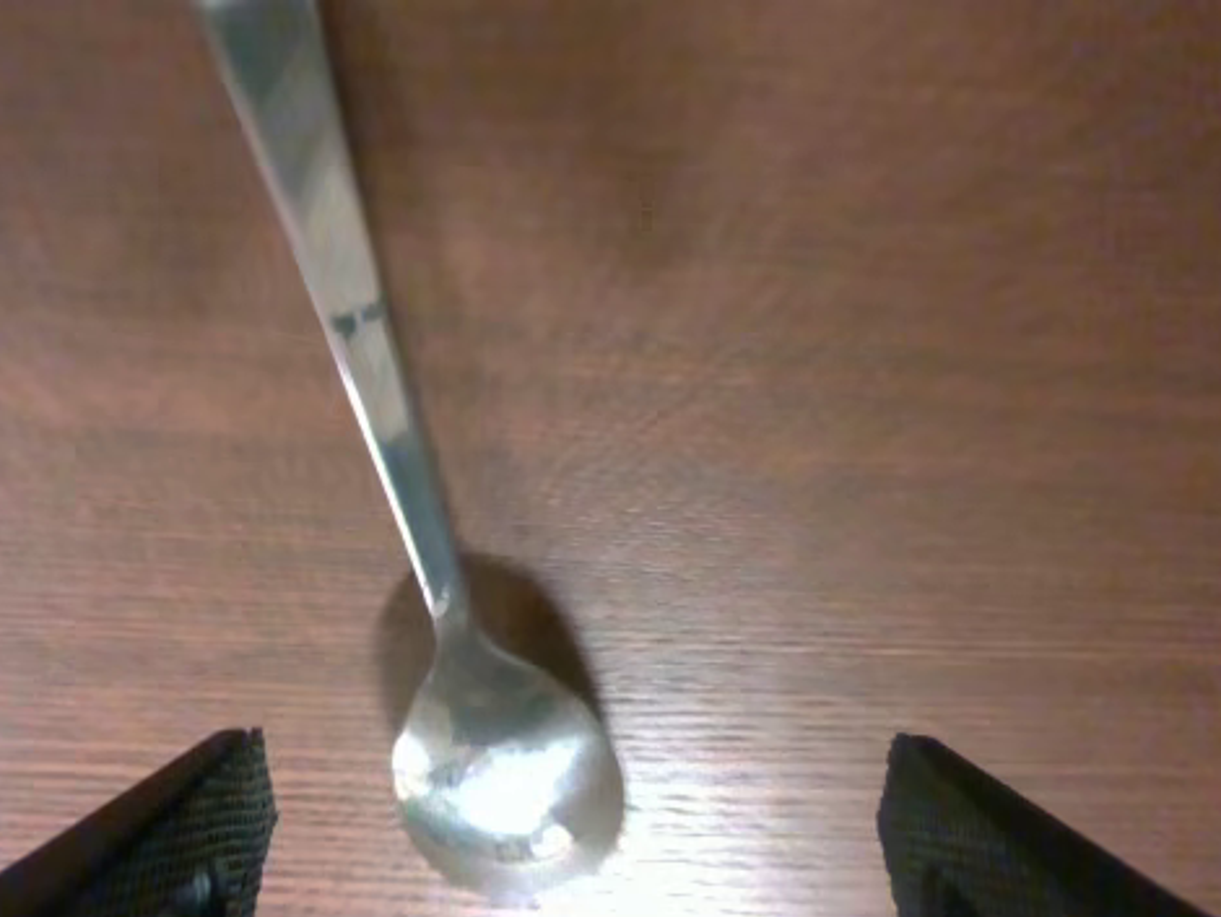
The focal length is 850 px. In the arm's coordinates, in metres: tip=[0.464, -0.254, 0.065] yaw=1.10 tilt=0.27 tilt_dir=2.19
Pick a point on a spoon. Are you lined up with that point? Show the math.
Spoon: at (502, 757)
Where the gripper would land: (522, 575)
Error right in the image ≈ -0.005 m
Error up in the image ≈ -0.028 m
Image right, in the arm's axes = (cos(yaw), sin(yaw)) = (cos(1.10), sin(1.10)) = (0.454, 0.891)
Image up, in the arm's axes = (-sin(yaw), cos(yaw)) = (-0.891, 0.454)
Move = error right · image right + error up · image up = -0.005 · (0.454, 0.891) + (-0.028) · (-0.891, 0.454) = (0.023, -0.017) m
New position = tip + move = (0.464, -0.254) + (0.023, -0.017) = (0.487, -0.271) m
Distance to move = √(0.023² + (-0.017)²) = 0.029 m
Lined up (within 0.02 m)? 0.029 ≥ 0.02, so no
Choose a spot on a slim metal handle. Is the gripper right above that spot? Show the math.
Slim metal handle: at (300, 177)
Where the gripper would land: (522, 575)
Error right in the image ≈ -0.038 m
Error up in the image ≈ 0.074 m
Image right, in the arm's axes = (cos(yaw), sin(yaw)) = (cos(1.10), sin(1.10)) = (0.454, 0.891)
Image up, in the arm's axes = (-sin(yaw), cos(yaw)) = (-0.891, 0.454)
Move = error right · image right + error up · image up = -0.038 · (0.454, 0.891) + 0.074 · (-0.891, 0.454) = (-0.083, 0.000) m
New position = tip + move = (0.464, -0.254) + (-0.083, 0.000) = (0.381, -0.254) m
Distance to move = √((-0.083)² + 0.000²) = 0.083 m
Lined up (within 0.02 m)? 0.083 ≥ 0.02, so no
